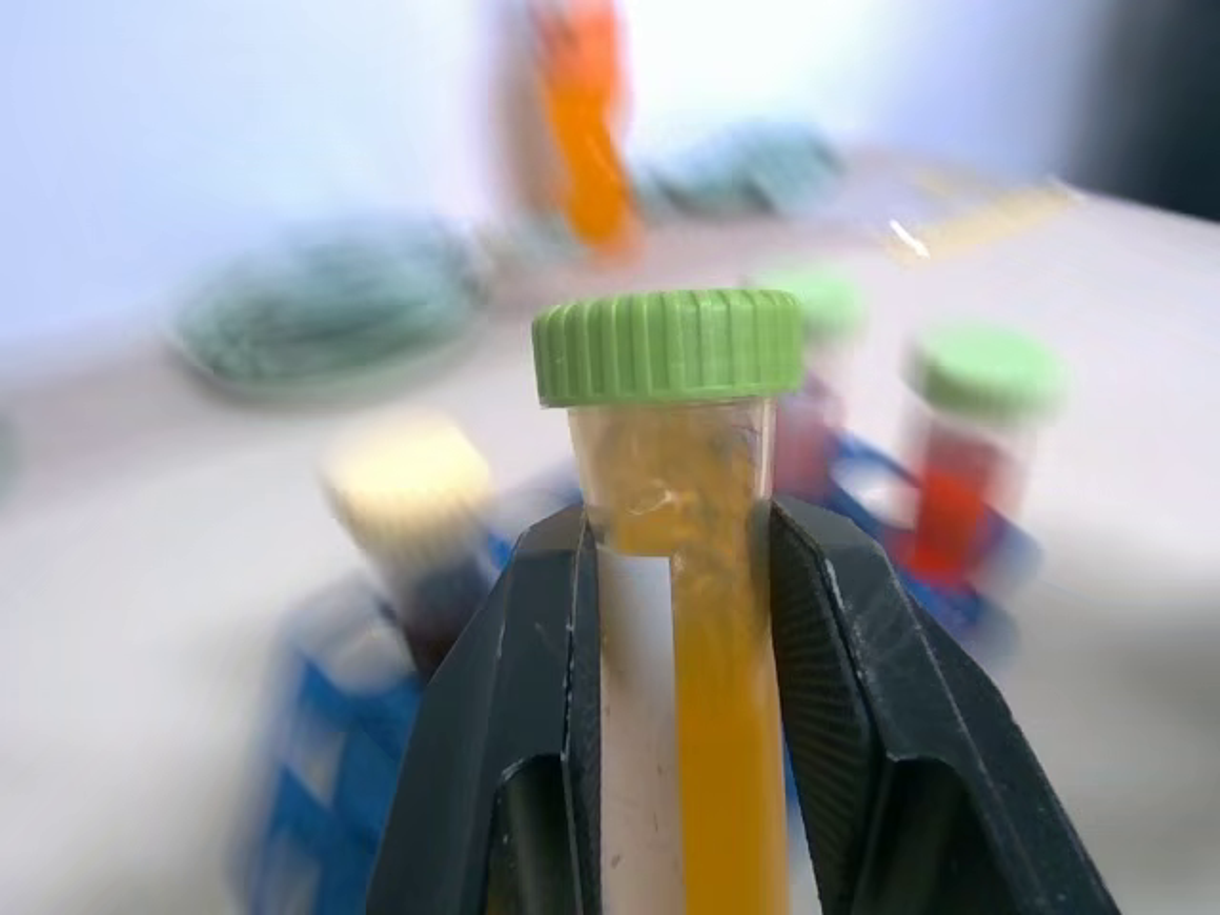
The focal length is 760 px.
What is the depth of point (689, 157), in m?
0.71
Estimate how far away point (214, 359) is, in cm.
46.6
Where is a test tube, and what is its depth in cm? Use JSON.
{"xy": [984, 380], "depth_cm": 19.4}
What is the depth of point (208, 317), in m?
0.50
